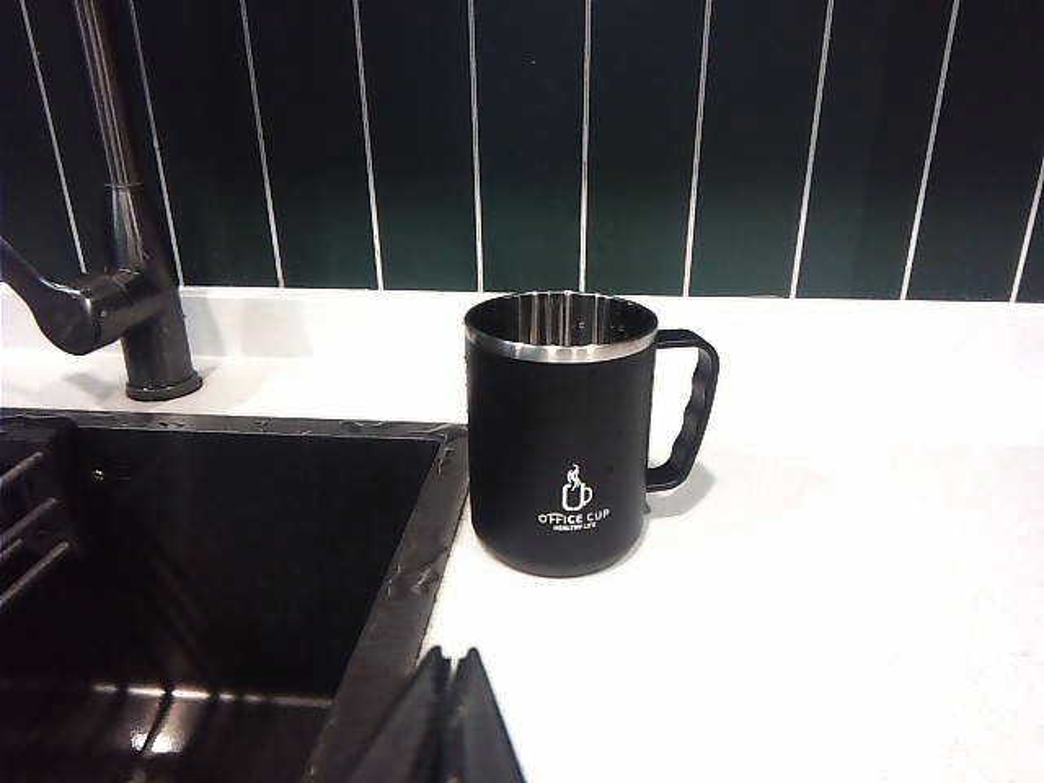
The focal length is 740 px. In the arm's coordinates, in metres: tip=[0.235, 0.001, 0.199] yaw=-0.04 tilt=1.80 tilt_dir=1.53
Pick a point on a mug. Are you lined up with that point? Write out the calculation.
Mug: pixel (563, 437)
Where the gripper would land if lowered vertically: below the picture
Offset right in the picture: about 0.019 m
Offset up in the picture: about 0.199 m
Picture right, in the arm's axes = (cos(yaw), sin(yaw)) = (cos(-0.04), sin(-0.04)) = (0.999, -0.040)
Picture up, in the arm's axes = (-sin(yaw), cos(yaw)) = (0.040, 0.999)
Move = offset right * picture right + offset up * picture up = 0.019 * (0.999, -0.040) + 0.199 * (0.040, 0.999) = (0.027, 0.198) m
Target = tip + move = (0.235, 0.001) + (0.027, 0.198) = (0.262, 0.199) m
Length of the move = sqrt(0.027^2 + 0.198^2) = 0.200 m
Lined up (within 0.02 m)? 0.200 >= 0.02, so no
